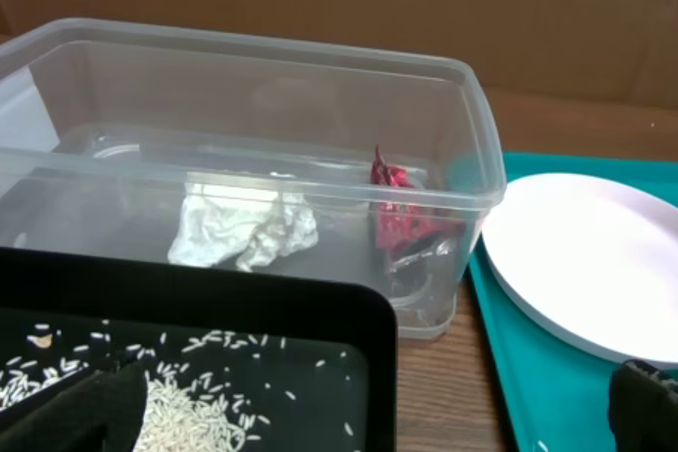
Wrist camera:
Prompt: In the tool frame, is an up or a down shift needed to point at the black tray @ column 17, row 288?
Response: Shift down.

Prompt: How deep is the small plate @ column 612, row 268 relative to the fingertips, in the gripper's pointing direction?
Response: 8.9in or so.

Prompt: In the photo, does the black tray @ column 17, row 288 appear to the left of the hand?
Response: yes

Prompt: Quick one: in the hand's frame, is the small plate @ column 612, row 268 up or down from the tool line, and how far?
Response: Move the gripper 4.8in down.

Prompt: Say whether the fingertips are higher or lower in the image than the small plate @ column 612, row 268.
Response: In the image, the fingertips appear lower than the small plate @ column 612, row 268.

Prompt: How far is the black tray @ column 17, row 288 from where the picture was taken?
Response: About 10.5in from the camera.

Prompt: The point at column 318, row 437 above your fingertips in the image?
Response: No.

